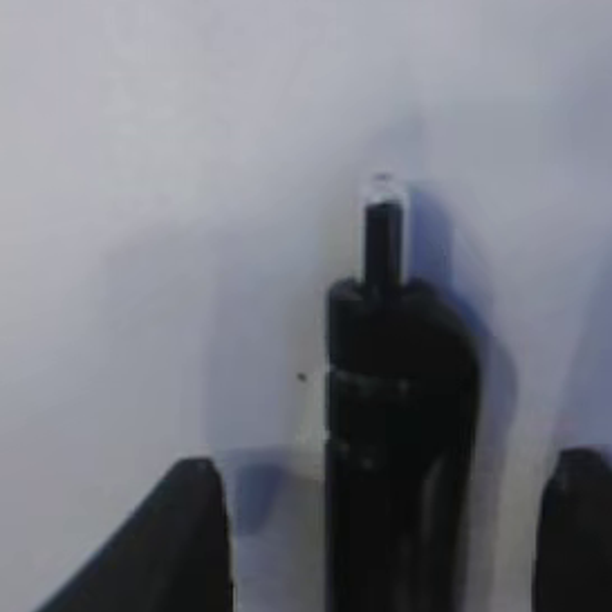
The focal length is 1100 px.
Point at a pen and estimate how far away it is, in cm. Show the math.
Pixel: (402, 388)
Opposite edges: (325, 507), (462, 509)
Size in pixels = sqrt((462 - 325)^2 + (509 - 507)^2) = 137 px
Physical size: about 1.5 cm
Depth = focal length * physical size / size in pixels = 1100 * 1.5 / 137 = 12.0 cm
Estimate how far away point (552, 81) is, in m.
0.110
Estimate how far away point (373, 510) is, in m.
0.114
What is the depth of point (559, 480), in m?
0.109
